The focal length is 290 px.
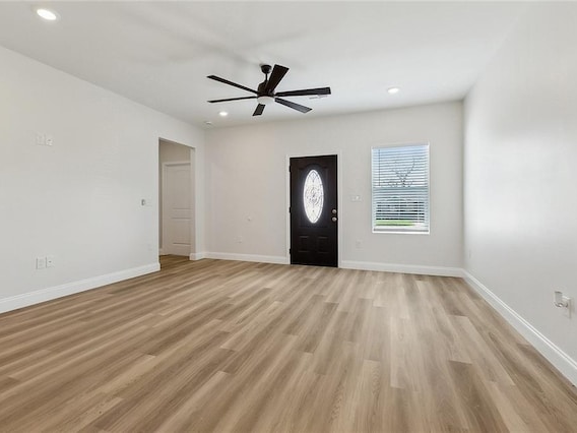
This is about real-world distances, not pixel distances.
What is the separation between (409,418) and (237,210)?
5266 millimetres

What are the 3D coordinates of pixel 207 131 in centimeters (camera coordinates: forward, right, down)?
(659, -187, -195)

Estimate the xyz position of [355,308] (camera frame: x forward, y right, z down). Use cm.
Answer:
(336, 75, 105)

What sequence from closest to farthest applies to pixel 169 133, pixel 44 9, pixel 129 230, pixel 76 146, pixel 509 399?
pixel 509 399 → pixel 44 9 → pixel 76 146 → pixel 129 230 → pixel 169 133

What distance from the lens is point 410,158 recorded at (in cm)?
534

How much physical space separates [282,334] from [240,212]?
405 cm

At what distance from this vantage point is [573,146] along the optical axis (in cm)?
201

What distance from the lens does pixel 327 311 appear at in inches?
128

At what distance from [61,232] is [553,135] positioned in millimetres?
5145

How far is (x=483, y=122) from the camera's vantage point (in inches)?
151

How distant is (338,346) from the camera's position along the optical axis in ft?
7.94

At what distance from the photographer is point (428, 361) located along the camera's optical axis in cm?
221

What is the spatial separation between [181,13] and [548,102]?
10.2 feet

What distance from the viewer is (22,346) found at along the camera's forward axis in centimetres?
232

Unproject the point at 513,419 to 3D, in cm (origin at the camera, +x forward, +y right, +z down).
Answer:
(161, 119, 108)

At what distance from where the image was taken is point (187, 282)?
14.6 ft

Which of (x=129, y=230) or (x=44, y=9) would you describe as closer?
(x=44, y=9)

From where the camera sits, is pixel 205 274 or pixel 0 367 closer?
pixel 0 367

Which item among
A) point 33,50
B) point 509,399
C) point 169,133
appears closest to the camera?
point 509,399

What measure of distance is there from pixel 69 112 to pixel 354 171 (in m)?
4.57

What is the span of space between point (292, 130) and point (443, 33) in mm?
3295

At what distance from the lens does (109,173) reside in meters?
4.30
